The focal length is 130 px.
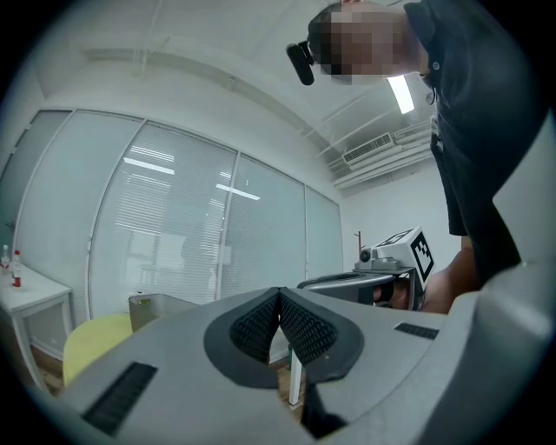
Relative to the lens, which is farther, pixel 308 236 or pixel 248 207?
pixel 308 236

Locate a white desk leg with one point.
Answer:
(295,378)

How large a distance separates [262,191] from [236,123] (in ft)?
3.312

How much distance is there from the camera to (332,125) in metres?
1.997

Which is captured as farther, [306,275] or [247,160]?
[306,275]

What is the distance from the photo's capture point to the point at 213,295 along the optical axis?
0.963m

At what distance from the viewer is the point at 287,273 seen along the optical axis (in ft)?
4.845

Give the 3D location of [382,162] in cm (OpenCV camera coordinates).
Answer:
(187.3, -110.2, 191.6)

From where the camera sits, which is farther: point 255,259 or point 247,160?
point 247,160

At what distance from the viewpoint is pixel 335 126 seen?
199.9 centimetres

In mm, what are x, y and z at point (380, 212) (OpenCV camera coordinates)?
(1922, -207, 2169)

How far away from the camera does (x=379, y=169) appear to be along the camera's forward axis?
2.035 metres

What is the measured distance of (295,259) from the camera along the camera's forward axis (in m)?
1.591

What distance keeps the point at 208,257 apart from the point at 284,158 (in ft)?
5.412

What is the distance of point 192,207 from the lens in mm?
1005

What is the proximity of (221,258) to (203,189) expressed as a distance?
641 mm

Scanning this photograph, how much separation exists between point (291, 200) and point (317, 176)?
95.6 cm

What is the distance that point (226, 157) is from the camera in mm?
1282
